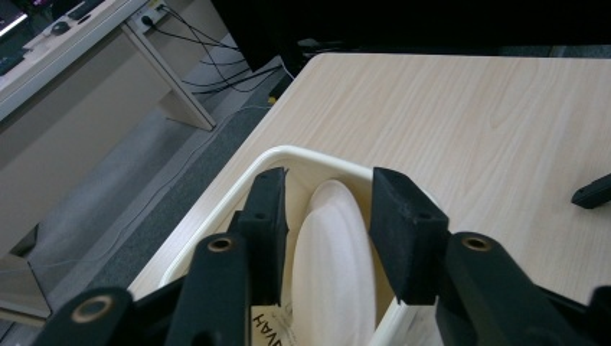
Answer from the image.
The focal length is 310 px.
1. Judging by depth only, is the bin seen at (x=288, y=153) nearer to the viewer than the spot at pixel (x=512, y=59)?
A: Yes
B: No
A
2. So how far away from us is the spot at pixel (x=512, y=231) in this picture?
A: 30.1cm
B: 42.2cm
A
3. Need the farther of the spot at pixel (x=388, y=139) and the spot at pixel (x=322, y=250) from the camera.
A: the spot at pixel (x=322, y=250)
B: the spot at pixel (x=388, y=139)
B
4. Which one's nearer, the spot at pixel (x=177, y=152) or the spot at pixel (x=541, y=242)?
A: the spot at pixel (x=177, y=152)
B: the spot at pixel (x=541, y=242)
B
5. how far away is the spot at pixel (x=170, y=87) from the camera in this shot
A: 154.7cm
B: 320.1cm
A
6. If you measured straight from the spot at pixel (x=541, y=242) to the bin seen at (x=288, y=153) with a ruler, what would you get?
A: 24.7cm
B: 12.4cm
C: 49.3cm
A
